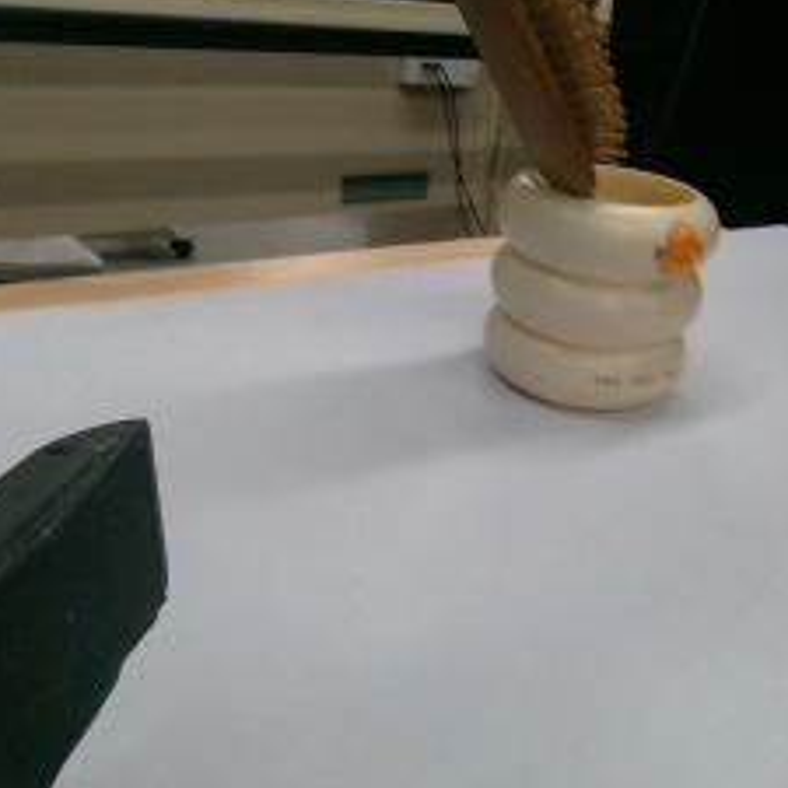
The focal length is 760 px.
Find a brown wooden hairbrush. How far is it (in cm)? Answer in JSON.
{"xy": [530, 22], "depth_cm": 28.2}
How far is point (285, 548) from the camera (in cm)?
26.5
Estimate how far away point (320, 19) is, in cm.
138.3
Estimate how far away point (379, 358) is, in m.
0.400
